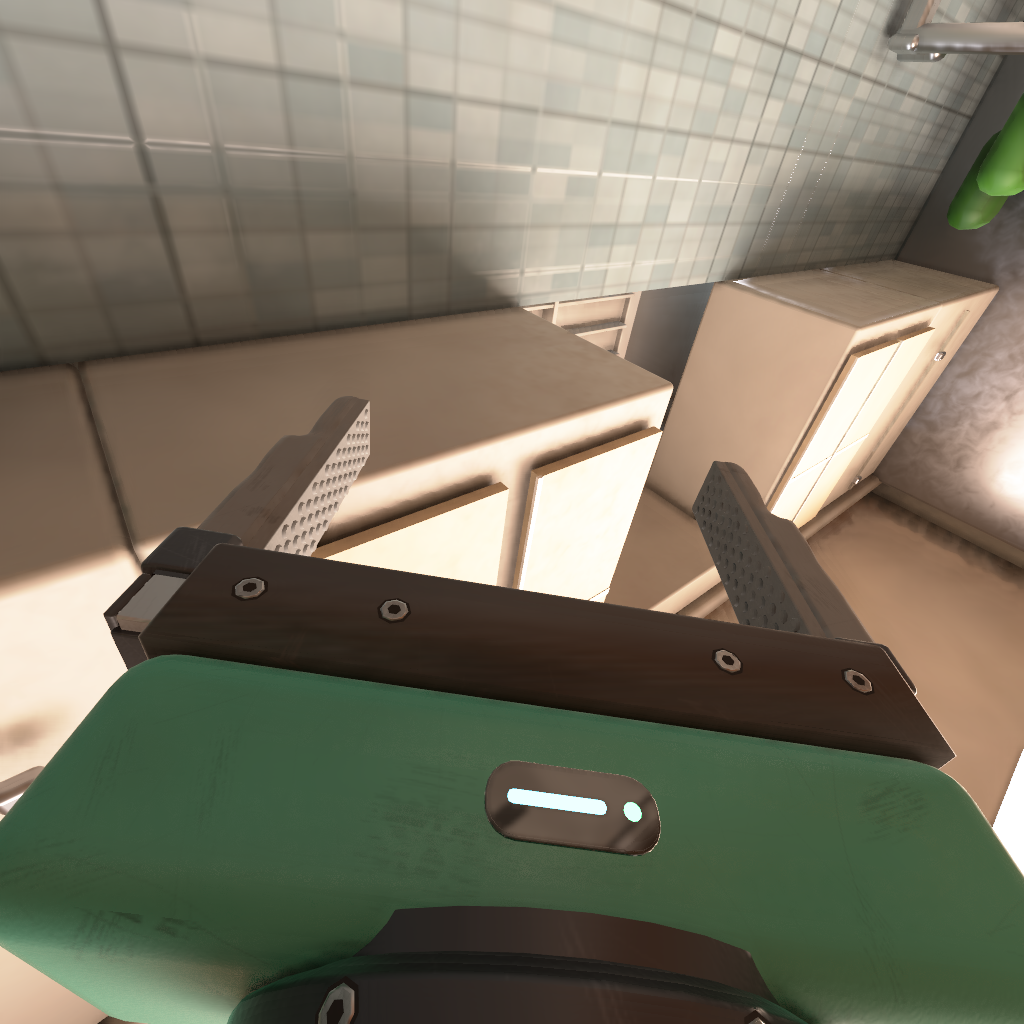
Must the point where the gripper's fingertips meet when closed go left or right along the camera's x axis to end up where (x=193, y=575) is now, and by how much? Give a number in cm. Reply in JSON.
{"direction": "left", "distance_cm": 5.5}

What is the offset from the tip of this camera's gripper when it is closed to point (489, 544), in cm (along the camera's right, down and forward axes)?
(-3.8, 6.0, 47.4)

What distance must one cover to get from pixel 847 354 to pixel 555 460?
3.100 ft

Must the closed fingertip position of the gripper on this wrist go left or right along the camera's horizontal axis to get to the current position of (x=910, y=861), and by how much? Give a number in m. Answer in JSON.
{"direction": "right", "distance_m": 0.035}

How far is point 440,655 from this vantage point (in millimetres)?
67

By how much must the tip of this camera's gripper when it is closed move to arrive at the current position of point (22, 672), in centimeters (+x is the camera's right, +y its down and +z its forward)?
(-38.7, 14.2, 21.9)

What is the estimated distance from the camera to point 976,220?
1538 millimetres

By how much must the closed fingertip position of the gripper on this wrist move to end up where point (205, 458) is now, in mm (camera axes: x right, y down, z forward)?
(-305, -33, 315)

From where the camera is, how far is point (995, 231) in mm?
1782

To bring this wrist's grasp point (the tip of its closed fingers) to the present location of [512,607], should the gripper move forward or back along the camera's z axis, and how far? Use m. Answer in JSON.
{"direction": "back", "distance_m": 0.087}

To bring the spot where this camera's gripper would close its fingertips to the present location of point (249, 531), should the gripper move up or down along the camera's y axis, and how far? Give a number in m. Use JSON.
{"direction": "down", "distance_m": 0.022}

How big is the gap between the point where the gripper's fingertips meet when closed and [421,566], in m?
0.435

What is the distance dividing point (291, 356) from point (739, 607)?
0.698 m

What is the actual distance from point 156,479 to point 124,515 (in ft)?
0.149

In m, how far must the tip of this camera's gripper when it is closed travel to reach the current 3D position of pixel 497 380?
0.555

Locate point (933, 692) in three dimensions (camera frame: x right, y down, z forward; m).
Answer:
(1.377, 0.590, 1.618)

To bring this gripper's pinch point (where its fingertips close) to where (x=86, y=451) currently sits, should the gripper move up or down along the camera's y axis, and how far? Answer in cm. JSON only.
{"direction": "up", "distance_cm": 3.9}

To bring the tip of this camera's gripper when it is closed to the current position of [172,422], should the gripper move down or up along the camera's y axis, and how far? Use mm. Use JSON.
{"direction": "up", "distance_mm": 76}

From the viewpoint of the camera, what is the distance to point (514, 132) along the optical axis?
77.4 cm

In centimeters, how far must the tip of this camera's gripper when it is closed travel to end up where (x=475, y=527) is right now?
44.0
